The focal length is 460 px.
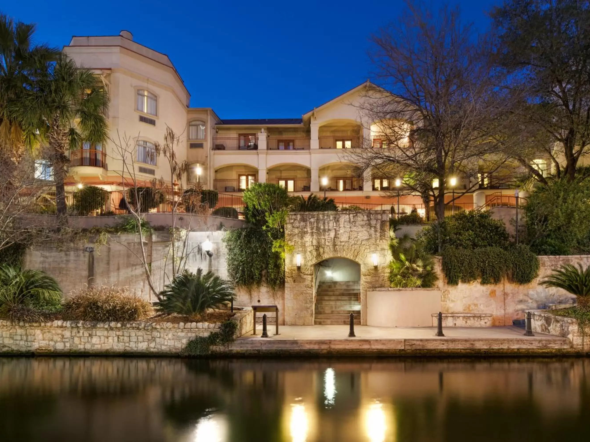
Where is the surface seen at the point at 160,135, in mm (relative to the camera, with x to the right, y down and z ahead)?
(-8715, -5569, 29822)

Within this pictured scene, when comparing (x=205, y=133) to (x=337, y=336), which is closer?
(x=337, y=336)

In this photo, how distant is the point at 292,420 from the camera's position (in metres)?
7.80

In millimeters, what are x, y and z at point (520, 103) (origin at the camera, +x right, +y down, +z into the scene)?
(9932, -5191, 19803)

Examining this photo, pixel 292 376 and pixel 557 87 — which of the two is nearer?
pixel 292 376

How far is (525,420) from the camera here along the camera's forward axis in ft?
25.1

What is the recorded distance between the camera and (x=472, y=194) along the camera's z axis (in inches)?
1271

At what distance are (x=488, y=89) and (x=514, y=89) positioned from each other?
1.90 metres

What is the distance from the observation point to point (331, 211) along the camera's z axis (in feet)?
54.3

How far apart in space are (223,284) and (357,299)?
5.49 metres

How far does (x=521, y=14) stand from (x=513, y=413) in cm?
1910

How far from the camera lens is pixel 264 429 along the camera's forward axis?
7393 mm

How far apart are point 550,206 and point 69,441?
1698cm

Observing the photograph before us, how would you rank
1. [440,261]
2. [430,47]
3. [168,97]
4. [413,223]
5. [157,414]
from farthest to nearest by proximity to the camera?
[168,97] > [413,223] > [430,47] > [440,261] > [157,414]

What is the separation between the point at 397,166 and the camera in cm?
2053

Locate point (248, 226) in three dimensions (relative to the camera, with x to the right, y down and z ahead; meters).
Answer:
(-1.81, 0.22, 17.73)

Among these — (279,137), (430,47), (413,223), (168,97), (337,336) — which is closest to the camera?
(337,336)

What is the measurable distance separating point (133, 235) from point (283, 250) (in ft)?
20.0

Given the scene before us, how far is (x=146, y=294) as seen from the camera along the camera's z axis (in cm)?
1738

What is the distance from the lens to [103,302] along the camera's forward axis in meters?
13.2

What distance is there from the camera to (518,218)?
18697 mm

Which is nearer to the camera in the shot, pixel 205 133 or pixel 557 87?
pixel 557 87

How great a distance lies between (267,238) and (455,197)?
1575 cm
